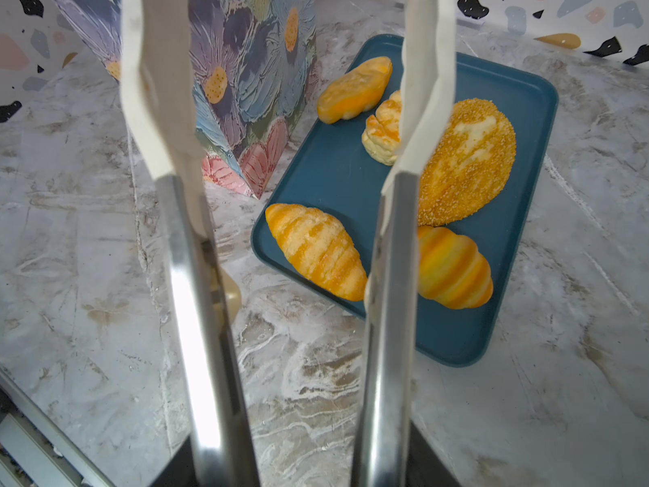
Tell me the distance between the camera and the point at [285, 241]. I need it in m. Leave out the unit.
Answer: 0.285
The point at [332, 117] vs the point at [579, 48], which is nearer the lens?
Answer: point at [332, 117]
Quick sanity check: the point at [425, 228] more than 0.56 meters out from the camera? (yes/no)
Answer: No.
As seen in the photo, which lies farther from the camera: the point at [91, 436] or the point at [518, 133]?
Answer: point at [518, 133]
